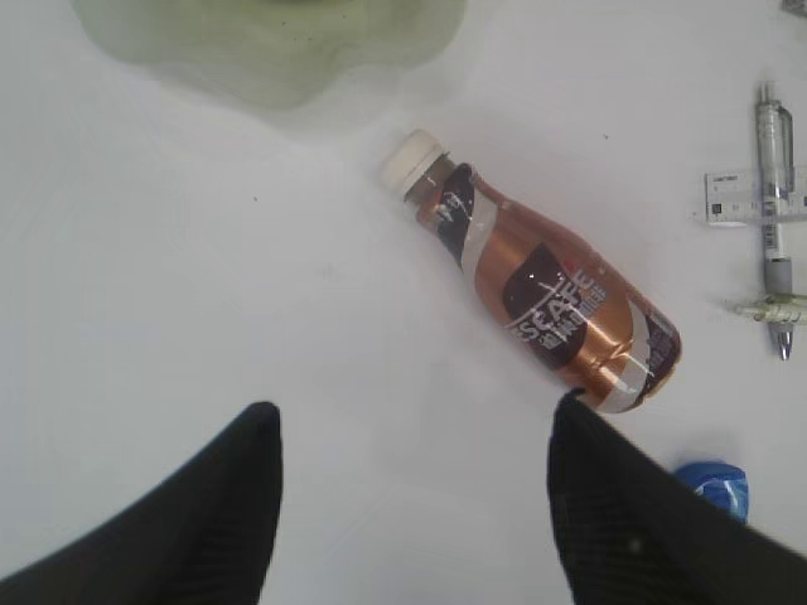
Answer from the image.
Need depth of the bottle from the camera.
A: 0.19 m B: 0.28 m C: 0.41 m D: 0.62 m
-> B: 0.28 m
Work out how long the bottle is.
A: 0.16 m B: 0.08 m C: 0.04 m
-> A: 0.16 m
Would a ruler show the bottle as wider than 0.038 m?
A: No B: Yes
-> B: Yes
